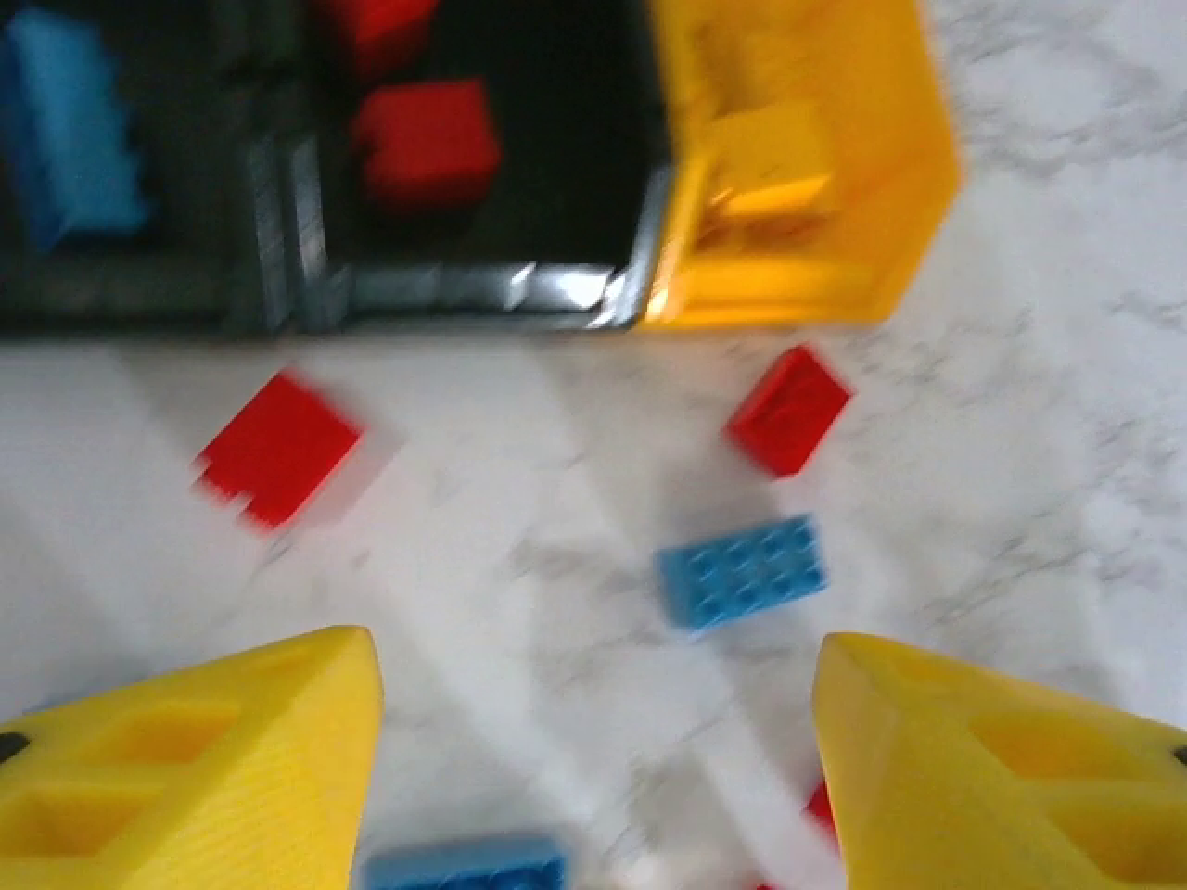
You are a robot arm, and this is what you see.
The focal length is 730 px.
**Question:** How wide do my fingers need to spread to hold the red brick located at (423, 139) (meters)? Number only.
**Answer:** 0.045

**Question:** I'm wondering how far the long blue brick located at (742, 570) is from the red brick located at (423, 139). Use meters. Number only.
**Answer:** 0.193

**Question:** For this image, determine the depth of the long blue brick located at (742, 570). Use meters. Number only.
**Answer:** 0.277

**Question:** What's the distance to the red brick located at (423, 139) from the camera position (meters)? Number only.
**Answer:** 0.247

